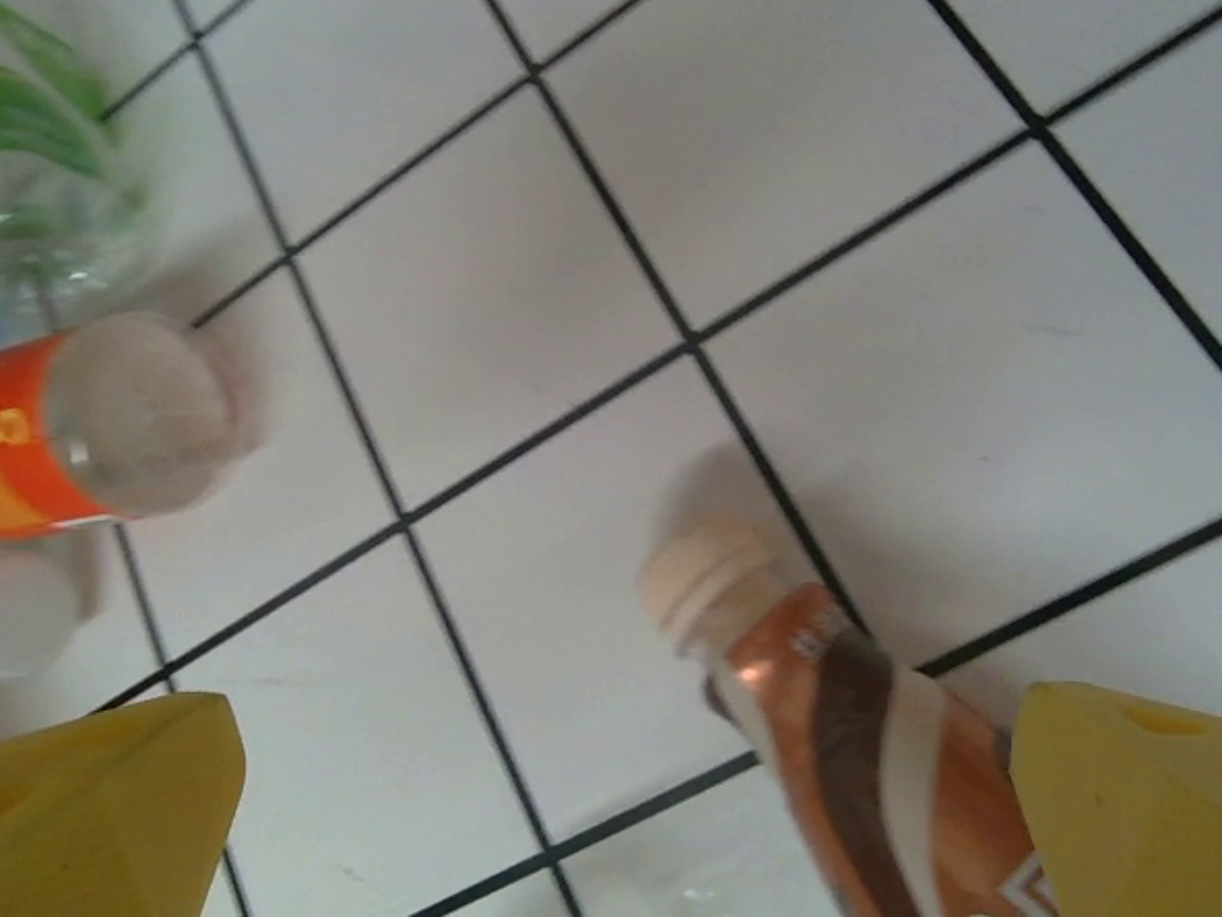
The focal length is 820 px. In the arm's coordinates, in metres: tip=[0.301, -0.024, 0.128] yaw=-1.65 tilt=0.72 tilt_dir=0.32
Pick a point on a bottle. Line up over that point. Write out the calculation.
Bottle: pixel (892, 777)
Spot straight below the gripper: (750, 665)
Gap right in the picture ~ 0.027 m
Gap up in the picture ~ -0.019 m
Picture right, in the arm's axes = (cos(yaw), sin(yaw)) = (cos(-1.65), sin(-1.65)) = (-0.079, -0.997)
Picture up, in the arm's axes = (-sin(yaw), cos(yaw)) = (0.997, -0.079)
Move = gap right * picture right + gap up * picture up = 0.027 * (-0.079, -0.997) + (-0.019) * (0.997, -0.079) = (-0.021, -0.025) m
New position = tip + move = (0.301, -0.024) + (-0.021, -0.025) = (0.280, -0.049) m
Length of the move = sqrt((-0.021)**2 + (-0.025)**2) = 0.033 m
Already lined up (within 0.02 m)? 0.033 >= 0.02, so no
